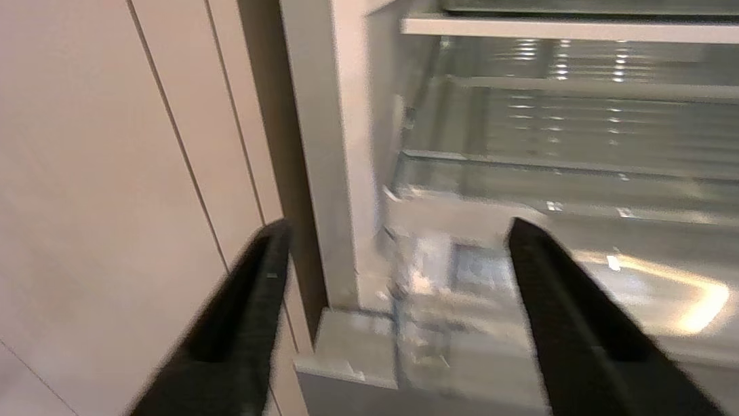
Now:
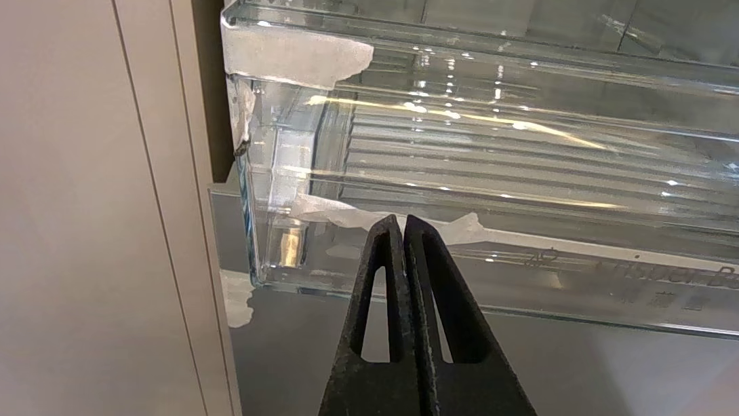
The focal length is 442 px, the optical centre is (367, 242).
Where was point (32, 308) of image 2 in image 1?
[135, 390]
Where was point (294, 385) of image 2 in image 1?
out of view
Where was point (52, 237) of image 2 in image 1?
[146, 341]
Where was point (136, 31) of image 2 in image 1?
[211, 173]
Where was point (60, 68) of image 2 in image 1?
[137, 205]
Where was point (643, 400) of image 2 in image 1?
out of view
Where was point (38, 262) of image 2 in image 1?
[136, 358]
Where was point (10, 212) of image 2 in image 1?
[107, 318]
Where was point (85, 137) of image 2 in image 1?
[167, 265]
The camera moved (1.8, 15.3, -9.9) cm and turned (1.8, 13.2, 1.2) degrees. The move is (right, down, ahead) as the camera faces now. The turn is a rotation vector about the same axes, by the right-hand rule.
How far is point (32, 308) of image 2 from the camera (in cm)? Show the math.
Same point in image 1: (135, 390)
Lens distortion: small
With the camera's turn undone = (135, 390) rotated by (-1.8, -13.2, -1.2) degrees = (-16, 440)
Shift in y = 440 - 308 = 132 px
Pixels from centre = 440 - 242 = 198 px
Depth = (focal length * move down - pixels from centre * move ahead) / shift = (442 * 15.3 - 198 * (-9.9)) / 132 = (6762.6 - (-1960.2)) / 132 = 8722.8 / 132 = 66.1 cm
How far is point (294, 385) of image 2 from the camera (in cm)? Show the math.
Same point in image 1: out of view, so can't triangulate
Depth ~ 58.0 cm
